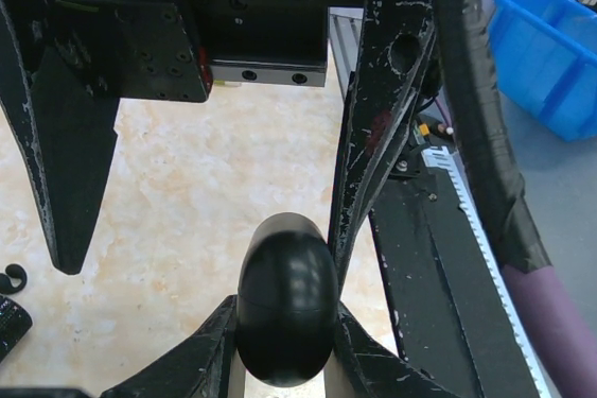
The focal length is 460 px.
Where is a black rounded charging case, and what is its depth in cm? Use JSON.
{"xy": [286, 300], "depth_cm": 10.2}
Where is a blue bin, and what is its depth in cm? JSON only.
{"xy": [579, 63], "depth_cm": 60.4}
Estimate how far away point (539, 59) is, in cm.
65.6
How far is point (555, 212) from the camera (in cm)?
56.0
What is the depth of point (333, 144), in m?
0.568
